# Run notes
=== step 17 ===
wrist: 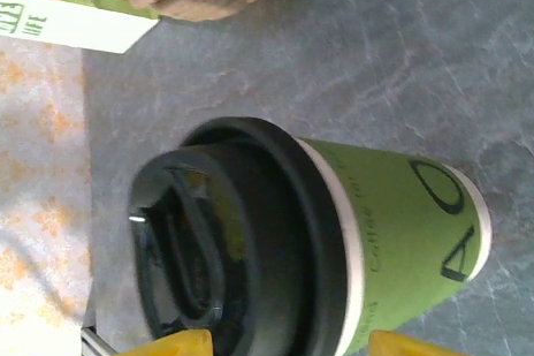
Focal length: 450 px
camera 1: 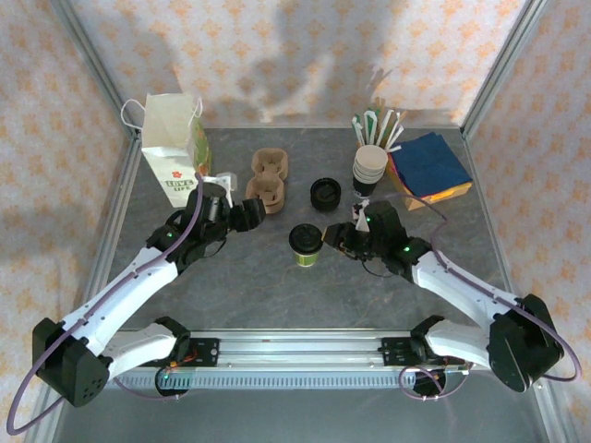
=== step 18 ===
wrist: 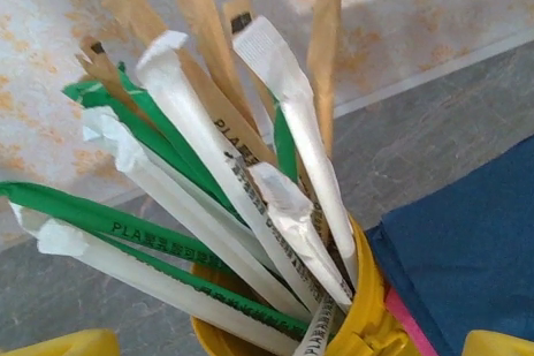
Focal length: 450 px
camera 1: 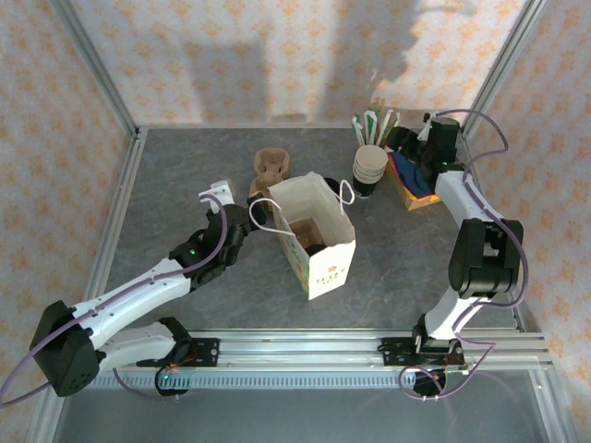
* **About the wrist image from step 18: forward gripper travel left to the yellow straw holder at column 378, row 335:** 8 centimetres.
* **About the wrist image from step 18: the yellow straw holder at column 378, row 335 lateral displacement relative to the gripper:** 4 centimetres to the right.
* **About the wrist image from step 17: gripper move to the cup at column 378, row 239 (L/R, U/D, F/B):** 2 centimetres to the right, 0 centimetres up, 4 centimetres forward.
